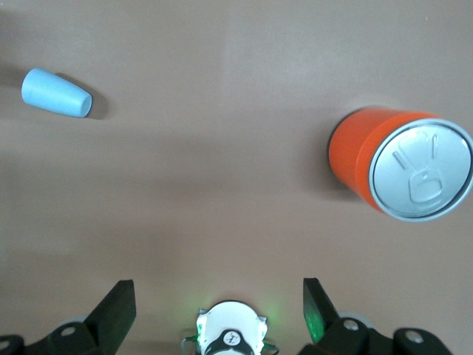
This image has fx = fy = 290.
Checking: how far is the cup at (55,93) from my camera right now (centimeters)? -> approx. 55.6 centimeters
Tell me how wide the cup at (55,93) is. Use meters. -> approx. 0.070 meters
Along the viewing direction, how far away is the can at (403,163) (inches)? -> approx. 17.1 inches
